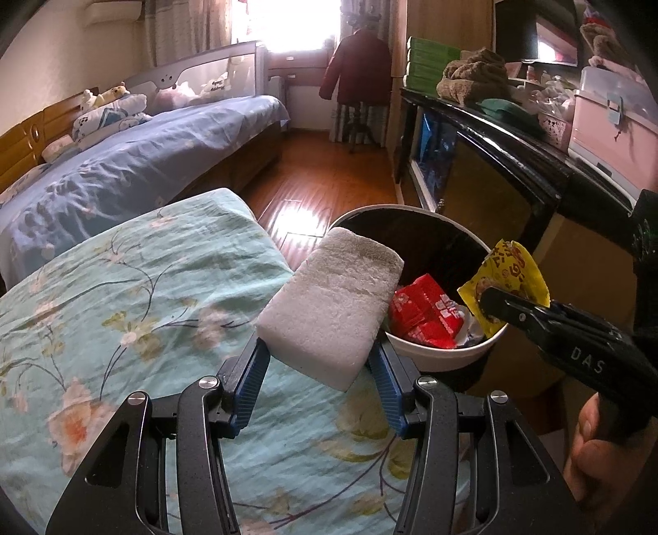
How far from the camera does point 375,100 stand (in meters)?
1.684

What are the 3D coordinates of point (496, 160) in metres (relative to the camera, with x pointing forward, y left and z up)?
(0.302, -0.286, 0.176)

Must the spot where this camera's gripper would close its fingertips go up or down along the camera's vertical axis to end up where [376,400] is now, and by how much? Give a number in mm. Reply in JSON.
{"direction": "down", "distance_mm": 58}

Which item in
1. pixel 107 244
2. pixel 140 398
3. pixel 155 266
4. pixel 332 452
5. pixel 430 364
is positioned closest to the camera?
pixel 140 398

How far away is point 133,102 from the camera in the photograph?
1101 mm

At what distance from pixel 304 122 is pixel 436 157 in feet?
6.510

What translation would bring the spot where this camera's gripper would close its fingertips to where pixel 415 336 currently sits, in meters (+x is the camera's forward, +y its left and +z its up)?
(0.051, -0.077, -0.016)

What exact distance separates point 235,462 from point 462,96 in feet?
3.443

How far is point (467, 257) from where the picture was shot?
269 millimetres

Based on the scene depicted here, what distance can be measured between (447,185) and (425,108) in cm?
49.9

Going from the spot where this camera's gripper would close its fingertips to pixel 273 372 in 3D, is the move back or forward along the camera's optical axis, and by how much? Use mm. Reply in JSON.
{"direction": "forward", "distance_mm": 46}

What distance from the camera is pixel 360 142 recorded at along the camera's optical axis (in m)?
2.178

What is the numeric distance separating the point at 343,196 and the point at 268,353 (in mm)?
1386

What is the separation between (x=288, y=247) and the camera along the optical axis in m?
1.077

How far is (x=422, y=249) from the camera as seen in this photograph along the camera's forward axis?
30.9cm

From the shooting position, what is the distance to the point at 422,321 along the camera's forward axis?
0.185m

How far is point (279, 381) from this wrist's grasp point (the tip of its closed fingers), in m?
0.067

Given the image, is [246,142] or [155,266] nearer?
[155,266]

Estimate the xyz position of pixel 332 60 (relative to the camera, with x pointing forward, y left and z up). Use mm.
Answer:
(1457, -119, 1614)

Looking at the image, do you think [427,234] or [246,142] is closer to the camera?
[427,234]

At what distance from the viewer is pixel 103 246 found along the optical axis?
0.280 metres

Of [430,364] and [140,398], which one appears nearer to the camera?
[140,398]

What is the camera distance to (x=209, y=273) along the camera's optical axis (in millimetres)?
250

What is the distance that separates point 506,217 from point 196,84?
7.331 feet

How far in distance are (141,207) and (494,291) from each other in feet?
2.556

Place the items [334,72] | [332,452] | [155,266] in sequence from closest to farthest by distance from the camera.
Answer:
[332,452] → [155,266] → [334,72]

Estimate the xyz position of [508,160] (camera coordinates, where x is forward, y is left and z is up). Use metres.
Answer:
(0.265, -0.277, 0.160)
